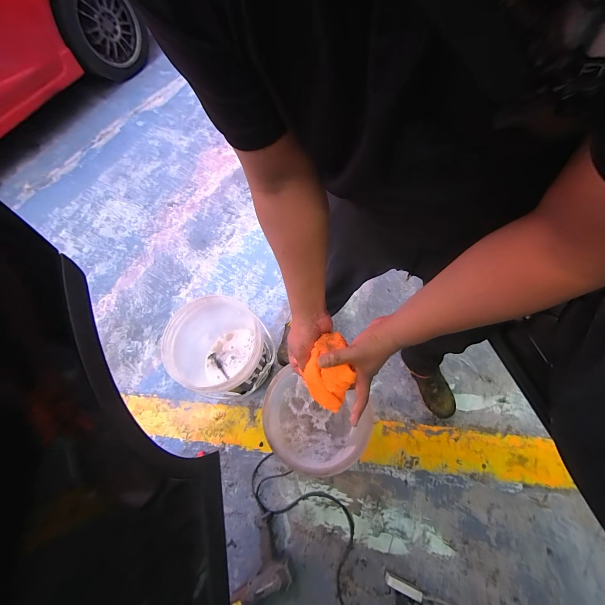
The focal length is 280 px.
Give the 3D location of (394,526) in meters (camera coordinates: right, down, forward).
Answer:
(0.307, 0.745, 0.914)

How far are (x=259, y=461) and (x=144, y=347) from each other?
71.0 centimetres

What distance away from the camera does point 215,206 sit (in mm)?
1549

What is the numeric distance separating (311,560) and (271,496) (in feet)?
0.722

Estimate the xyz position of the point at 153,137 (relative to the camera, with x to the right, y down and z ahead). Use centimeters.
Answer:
(-101.8, -112.3, 187.5)

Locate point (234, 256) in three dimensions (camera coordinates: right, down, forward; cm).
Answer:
(-35.3, -23.7, 141.9)

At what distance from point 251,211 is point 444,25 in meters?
1.468

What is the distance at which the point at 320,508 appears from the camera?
94.9cm

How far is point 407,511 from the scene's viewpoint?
93.0 cm

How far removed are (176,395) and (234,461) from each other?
0.359m

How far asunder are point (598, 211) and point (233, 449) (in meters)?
1.148

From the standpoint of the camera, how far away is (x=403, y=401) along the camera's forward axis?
1.079 metres

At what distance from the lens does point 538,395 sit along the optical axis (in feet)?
2.248

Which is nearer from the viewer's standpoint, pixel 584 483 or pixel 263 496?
pixel 584 483

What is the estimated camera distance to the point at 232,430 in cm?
106.8

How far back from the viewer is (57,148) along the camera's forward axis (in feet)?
5.974

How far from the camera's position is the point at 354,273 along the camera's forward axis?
764mm

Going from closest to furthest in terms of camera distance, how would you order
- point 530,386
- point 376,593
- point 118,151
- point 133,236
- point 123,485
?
point 123,485, point 530,386, point 376,593, point 133,236, point 118,151

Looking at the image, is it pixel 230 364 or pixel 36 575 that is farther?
pixel 230 364

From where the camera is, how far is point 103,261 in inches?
56.96

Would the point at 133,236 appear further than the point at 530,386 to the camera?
Yes

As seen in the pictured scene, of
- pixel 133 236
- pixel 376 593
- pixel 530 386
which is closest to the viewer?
pixel 530 386

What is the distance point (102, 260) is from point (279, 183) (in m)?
1.483
